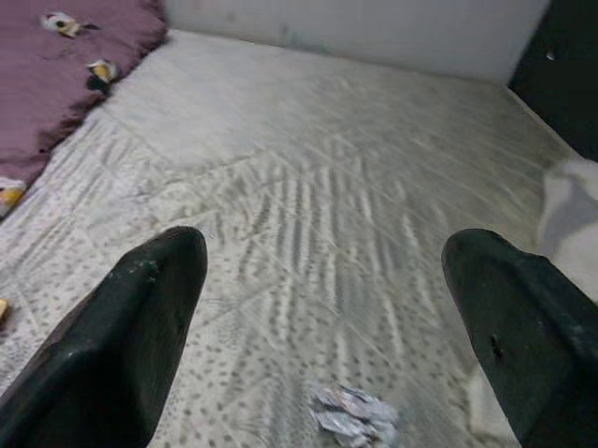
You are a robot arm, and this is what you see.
Along the camera's viewing axis, the spot at pixel (379,272) is 58.6 centimetres out.
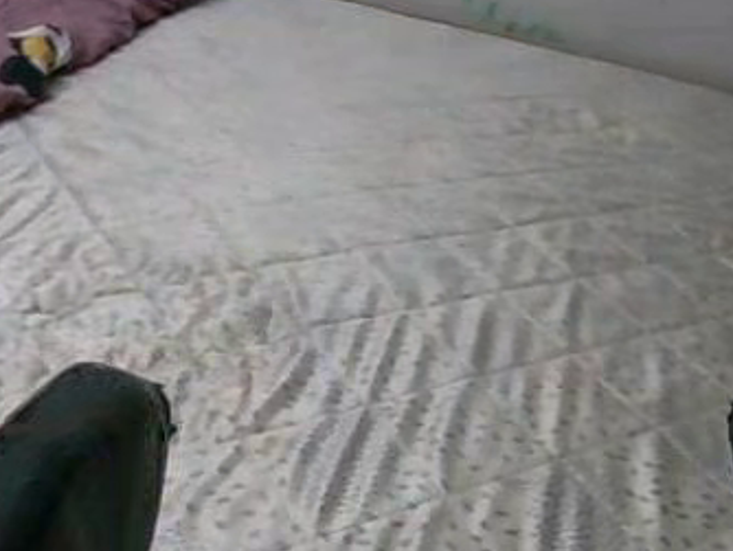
Along the camera's viewing axis, the spot at pixel (312,492) is 55.3 centimetres out.
